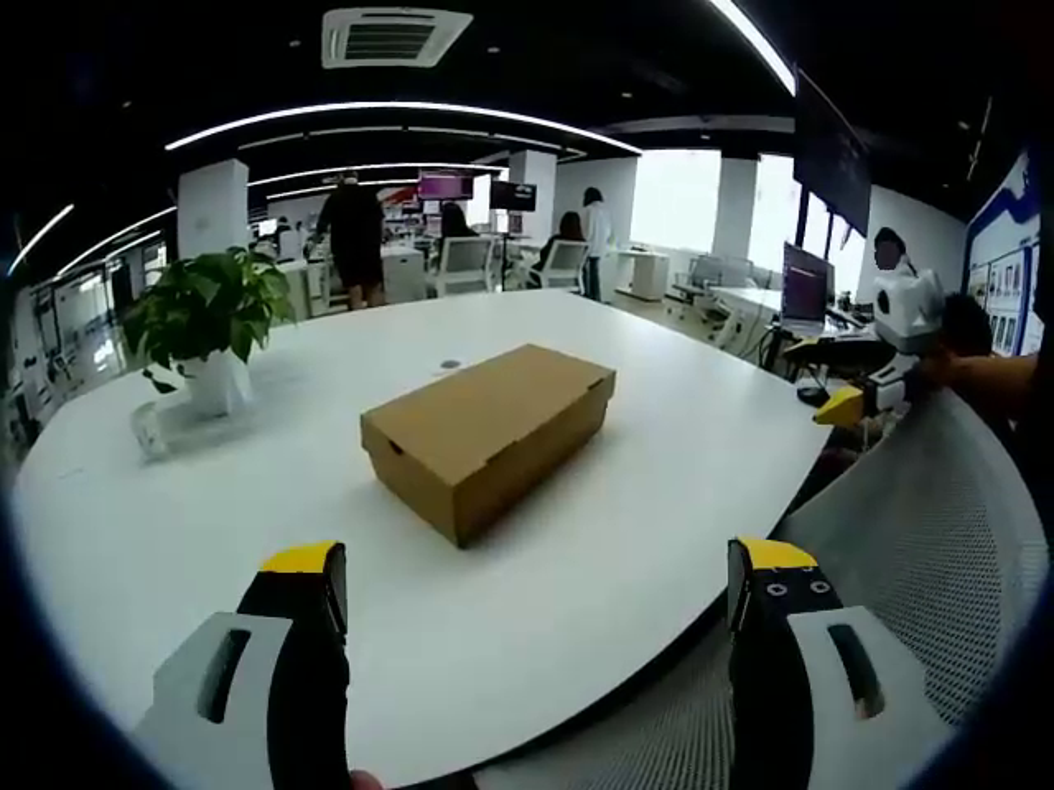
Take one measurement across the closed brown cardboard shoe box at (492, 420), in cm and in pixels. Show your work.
True span: about 16.7 cm
Edges: (452, 374), (544, 478)
Apparent span = sqrt((544 - 452)^2 + (478 - 374)^2) = 139 px
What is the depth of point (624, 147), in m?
4.773
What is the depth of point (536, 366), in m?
0.476
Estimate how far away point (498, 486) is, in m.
0.321
